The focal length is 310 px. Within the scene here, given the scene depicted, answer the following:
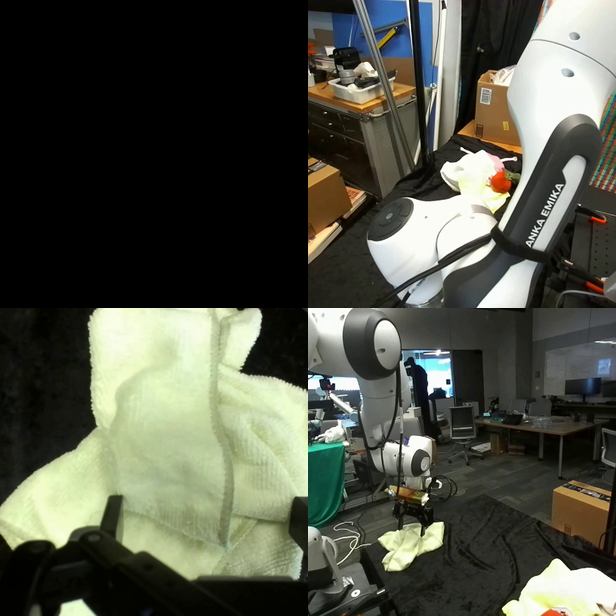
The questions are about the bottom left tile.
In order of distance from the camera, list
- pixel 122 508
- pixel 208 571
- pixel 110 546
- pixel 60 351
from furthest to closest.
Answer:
pixel 60 351 → pixel 208 571 → pixel 122 508 → pixel 110 546

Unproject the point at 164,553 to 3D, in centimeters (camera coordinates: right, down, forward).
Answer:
(0.6, 5.1, 17.4)

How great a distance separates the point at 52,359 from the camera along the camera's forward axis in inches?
7.57

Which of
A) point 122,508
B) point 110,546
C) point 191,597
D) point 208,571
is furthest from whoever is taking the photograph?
point 208,571

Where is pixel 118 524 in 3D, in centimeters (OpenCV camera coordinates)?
(-1.5, 2.6, 13.0)

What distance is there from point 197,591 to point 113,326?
144 mm

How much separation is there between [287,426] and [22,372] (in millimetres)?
156

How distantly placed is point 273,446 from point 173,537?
0.072 m

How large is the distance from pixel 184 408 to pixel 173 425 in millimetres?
11

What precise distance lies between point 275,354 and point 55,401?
0.479 ft

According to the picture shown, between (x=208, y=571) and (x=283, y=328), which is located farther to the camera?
(x=283, y=328)

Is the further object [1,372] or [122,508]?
[1,372]

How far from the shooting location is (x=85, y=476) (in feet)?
0.595

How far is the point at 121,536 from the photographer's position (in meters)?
0.142

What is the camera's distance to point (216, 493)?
0.157 metres

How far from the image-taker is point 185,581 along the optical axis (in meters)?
0.087

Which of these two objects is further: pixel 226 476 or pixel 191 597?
pixel 226 476

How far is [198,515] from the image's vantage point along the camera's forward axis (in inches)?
6.35

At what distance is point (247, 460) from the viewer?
161mm

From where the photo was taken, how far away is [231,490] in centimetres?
15.6

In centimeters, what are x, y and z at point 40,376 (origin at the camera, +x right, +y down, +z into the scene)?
(-7.0, -5.2, 19.2)

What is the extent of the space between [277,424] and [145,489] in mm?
77

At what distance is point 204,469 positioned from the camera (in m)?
0.156
